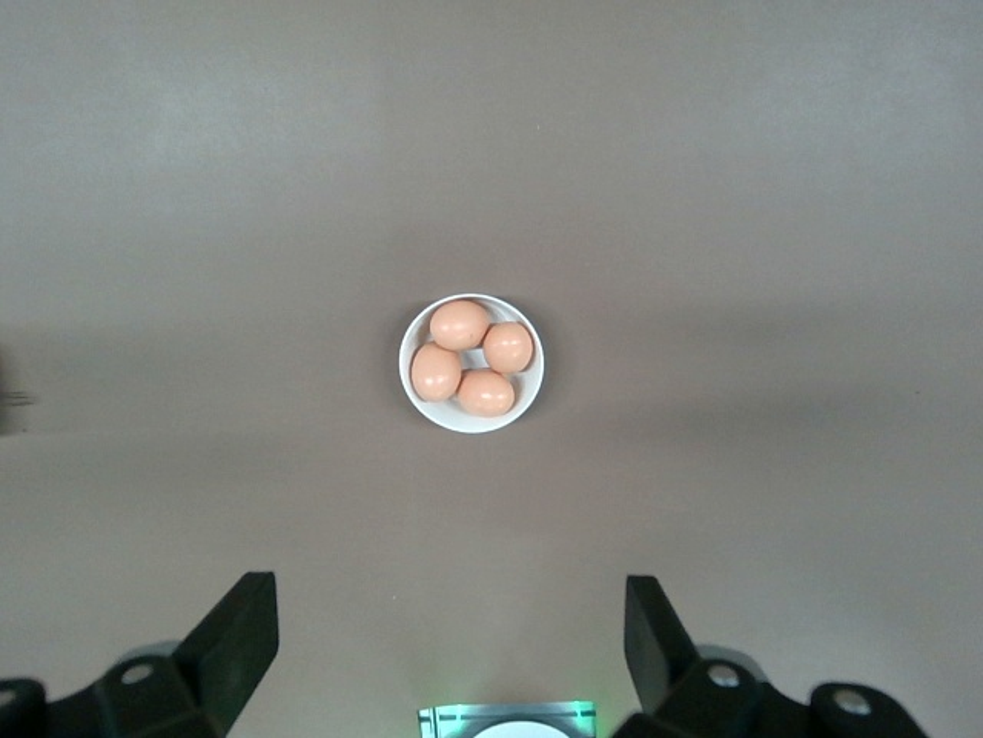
To pick up the egg at 458,323, how wide is it across (inches)? Tell me briefly.

Looks like 1.8 in.

What's the z-distance of the egg at 458,323 from the camera (inches)? Tell me briefly.

It's about 18.7 in away.

At what distance from the camera does the white bowl appear (inches)? Tell me briefly.

Roughly 20.0 in.

Estimate the distance that separates the white bowl at 446,414 and the egg at 458,323. Use inches. Tell me briefly.

That's roughly 3.2 in.

